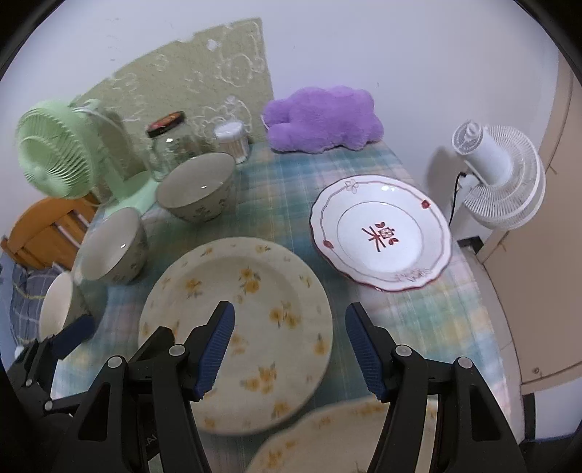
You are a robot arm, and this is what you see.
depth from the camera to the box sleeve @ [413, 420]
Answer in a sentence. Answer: I'd need a view that shows the box sleeve, and this one doesn't.
